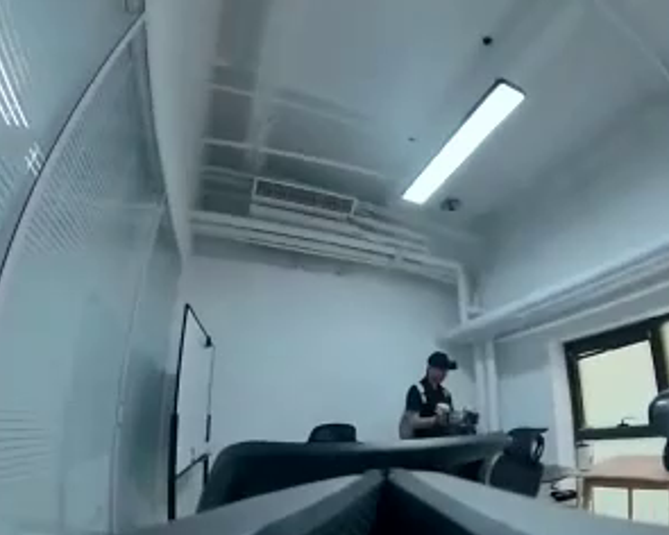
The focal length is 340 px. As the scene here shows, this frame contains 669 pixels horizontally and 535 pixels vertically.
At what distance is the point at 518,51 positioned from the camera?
2.039 metres

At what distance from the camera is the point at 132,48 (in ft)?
3.605

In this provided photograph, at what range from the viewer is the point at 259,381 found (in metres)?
3.061

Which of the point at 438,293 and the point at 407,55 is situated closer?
the point at 407,55

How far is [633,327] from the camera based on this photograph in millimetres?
2308

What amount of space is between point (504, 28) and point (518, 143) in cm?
110.4

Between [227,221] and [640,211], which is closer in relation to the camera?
[640,211]

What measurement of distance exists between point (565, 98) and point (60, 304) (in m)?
3.317

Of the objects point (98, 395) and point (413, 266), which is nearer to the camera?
point (98, 395)

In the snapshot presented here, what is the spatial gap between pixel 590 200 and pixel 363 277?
7.930 feet

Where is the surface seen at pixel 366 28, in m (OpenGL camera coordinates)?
(0.177, 1.624, -2.091)

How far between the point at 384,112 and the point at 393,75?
0.354 meters

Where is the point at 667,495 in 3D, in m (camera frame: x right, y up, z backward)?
(2.550, -1.737, -1.565)

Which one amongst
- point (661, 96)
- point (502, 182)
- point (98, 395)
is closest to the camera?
point (98, 395)

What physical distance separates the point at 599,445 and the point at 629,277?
163.0cm

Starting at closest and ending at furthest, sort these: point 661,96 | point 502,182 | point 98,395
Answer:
point 98,395 < point 661,96 < point 502,182

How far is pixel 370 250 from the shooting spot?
349.3 cm

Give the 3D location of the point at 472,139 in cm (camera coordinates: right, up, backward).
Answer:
(88.1, 85.5, -207.2)

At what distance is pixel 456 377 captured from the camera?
353.7cm

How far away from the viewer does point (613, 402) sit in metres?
2.348

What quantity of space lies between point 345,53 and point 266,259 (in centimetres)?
209.2

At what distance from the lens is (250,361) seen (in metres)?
3.114

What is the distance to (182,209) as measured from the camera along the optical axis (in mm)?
2647
